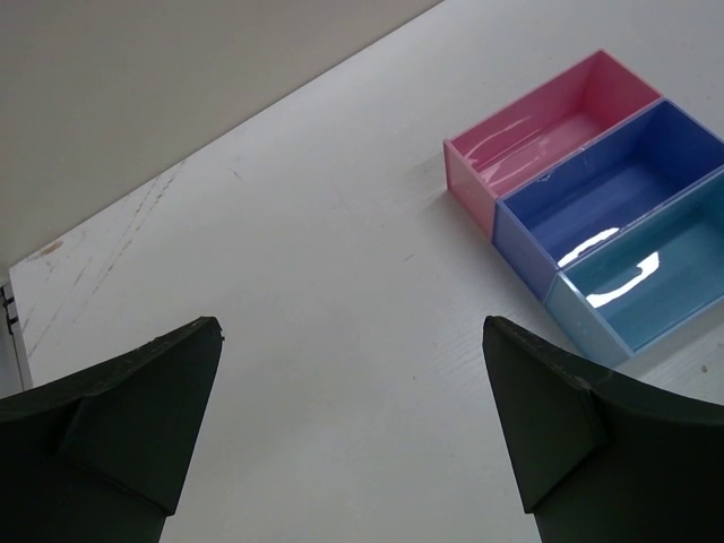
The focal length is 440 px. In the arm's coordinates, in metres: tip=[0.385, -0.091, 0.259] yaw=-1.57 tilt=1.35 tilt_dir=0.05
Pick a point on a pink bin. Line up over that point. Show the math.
Pink bin: at (528, 136)
Spot straight below the gripper: (420, 424)
Error right in the picture: about 0.126 m
Error up in the picture: about 0.267 m
Picture right, in the arm's axes = (cos(yaw), sin(yaw)) = (cos(-1.57), sin(-1.57)) = (0.001, -1.000)
Picture up, in the arm's axes = (-sin(yaw), cos(yaw)) = (1.000, 0.001)
Move = error right * picture right + error up * picture up = 0.126 * (0.001, -1.000) + 0.267 * (1.000, 0.001) = (0.267, -0.126) m
Goal = tip + move = (0.385, -0.091) + (0.267, -0.126) = (0.652, -0.217) m
Length of the move = sqrt(0.267^2 + (-0.126)^2) = 0.295 m
Already lined up (within 0.02 m)? 0.295 >= 0.02, so no
